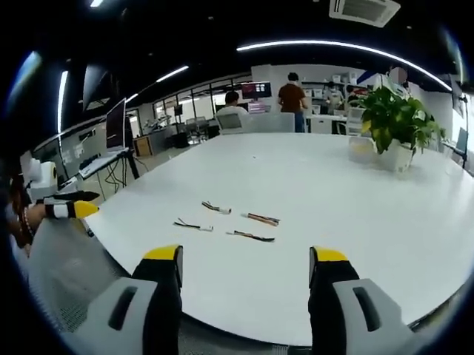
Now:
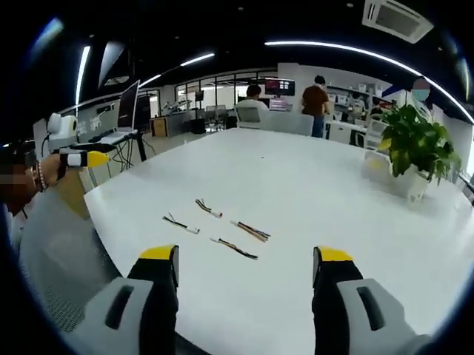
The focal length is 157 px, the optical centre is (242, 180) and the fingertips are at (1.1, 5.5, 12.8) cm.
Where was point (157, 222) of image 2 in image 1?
[168, 228]
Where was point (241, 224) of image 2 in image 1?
[251, 215]
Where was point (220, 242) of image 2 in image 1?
[236, 233]
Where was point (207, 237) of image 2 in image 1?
[222, 231]
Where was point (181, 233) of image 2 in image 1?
[195, 233]
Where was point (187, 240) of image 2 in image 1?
[201, 238]
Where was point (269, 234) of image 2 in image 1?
[278, 219]
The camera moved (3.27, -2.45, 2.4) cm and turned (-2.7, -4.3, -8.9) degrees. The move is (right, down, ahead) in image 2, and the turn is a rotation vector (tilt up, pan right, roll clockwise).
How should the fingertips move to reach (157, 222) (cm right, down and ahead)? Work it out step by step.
Same point in image 1: (168, 228)
Lens distortion: too large to triangulate
Estimated depth ≈ 29.5 cm
Right of the camera ≈ -18.4 cm
Down from the camera ≈ 9.2 cm
Offset = (right, down, depth) - fingertips = (-18.4, 9.2, 29.5) - (1.1, 5.5, 12.8) = (-19.5, 3.7, 16.7) cm
Is that point where the fingertips would close? no
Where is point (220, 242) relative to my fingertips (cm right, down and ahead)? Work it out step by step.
Same point in image 1: (236, 233)
Lens distortion: small
Without the rotation = (236, 233) rotated by (2.7, 4.3, 8.9) degrees = (240, 224)
Disparity in x = 240 - 220 = 20 px
Pixels from centre = 240 - 242 = -2 px
Depth = (focal length × move right - pixels from centre × move ahead) / disparity = (157 × 3.27 - (-2) × 2.4) / 20 = (513.39 - (-4.8)) / 20 = 518.19 / 20 = 25.9 cm
Right of the camera ≈ -3.9 cm
Down from the camera ≈ 10.9 cm
Offset = (right, down, depth) - fingertips = (-3.9, 10.9, 25.9) - (1.1, 5.5, 12.8) = (-5.0, 5.4, 13.1) cm
Is that point where the fingertips would close? no
